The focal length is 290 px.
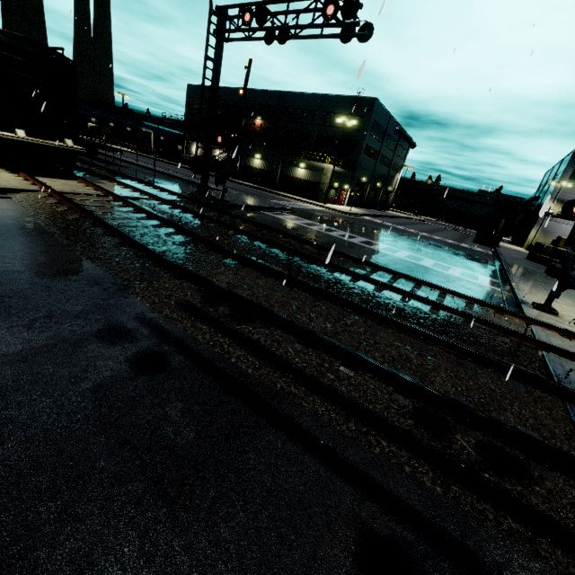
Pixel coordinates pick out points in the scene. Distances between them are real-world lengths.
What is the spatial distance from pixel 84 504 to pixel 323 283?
6841mm

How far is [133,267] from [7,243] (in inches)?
109

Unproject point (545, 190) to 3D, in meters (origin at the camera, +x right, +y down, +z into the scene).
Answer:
(44.81, -16.75, 49.88)

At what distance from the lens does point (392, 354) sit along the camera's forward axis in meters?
5.17

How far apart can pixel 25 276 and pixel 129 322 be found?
2.40 m

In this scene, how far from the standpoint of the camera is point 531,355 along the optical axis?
21.3ft

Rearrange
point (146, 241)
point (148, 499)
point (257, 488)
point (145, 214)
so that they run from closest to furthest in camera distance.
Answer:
point (148, 499) < point (257, 488) < point (146, 241) < point (145, 214)

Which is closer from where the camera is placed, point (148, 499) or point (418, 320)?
point (148, 499)

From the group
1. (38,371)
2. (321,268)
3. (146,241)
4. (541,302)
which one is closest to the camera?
(38,371)

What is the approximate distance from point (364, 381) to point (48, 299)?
16.9ft

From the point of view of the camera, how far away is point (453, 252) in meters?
22.5

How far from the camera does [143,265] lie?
21.4 ft

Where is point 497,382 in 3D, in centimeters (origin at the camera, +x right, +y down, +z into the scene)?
(365, 165, 500)

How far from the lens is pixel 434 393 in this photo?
156 inches

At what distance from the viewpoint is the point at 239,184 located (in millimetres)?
40719

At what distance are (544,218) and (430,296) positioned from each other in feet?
156

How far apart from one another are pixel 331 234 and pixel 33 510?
16863 mm

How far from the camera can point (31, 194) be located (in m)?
9.86

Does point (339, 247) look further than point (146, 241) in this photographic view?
Yes

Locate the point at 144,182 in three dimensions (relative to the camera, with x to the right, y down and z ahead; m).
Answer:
(-8.68, -6.34, 17.42)

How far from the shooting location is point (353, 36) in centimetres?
1135

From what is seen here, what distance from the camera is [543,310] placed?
10.2 meters

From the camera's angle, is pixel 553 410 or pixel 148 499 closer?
pixel 148 499
